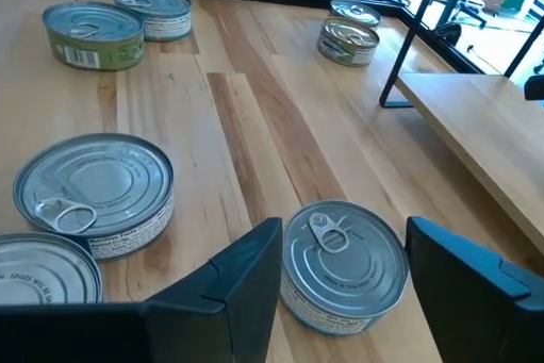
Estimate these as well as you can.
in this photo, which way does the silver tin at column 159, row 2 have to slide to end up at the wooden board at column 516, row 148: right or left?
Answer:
right
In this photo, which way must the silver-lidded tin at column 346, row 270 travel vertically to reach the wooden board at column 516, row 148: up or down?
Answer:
up
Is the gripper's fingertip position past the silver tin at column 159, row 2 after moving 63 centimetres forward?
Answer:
yes
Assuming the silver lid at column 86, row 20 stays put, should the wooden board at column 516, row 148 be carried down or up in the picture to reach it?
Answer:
up
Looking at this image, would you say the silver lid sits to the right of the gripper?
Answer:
no
